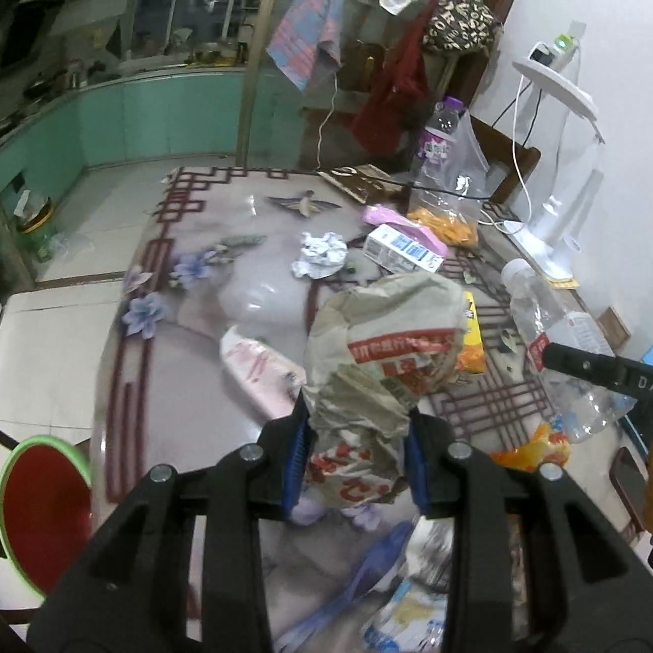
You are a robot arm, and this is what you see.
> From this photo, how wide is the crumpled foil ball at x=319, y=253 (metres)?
0.06
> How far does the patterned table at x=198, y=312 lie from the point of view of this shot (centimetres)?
33
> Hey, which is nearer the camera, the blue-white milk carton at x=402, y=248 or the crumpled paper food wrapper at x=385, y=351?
crumpled paper food wrapper
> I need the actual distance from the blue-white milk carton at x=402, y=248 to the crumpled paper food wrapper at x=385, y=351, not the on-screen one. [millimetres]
374
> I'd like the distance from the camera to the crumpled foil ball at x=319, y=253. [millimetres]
385
